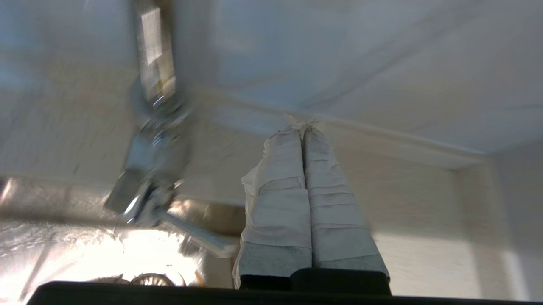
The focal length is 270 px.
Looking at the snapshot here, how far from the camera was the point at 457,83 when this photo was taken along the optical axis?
0.894 feet

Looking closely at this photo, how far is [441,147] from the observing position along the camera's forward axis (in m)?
0.38

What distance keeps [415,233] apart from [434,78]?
207 mm

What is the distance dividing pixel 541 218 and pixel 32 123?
57.9 centimetres

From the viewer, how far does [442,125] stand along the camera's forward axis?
13.20 inches

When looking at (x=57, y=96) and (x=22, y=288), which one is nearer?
(x=57, y=96)

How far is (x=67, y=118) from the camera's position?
0.27 meters

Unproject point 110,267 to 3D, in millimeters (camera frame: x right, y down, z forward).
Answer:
(-250, 177, 419)

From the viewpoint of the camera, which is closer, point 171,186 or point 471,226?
point 171,186

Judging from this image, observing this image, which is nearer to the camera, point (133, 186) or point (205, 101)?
point (133, 186)

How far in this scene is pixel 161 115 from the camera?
0.646 ft

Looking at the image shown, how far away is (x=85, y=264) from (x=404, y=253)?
0.46 meters

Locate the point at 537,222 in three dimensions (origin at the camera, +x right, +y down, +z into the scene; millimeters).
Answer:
(332, 86, 335)

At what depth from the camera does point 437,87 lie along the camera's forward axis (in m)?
0.28

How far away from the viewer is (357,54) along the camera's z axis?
0.24 metres

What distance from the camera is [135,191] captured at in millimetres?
211

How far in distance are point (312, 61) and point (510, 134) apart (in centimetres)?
30.2
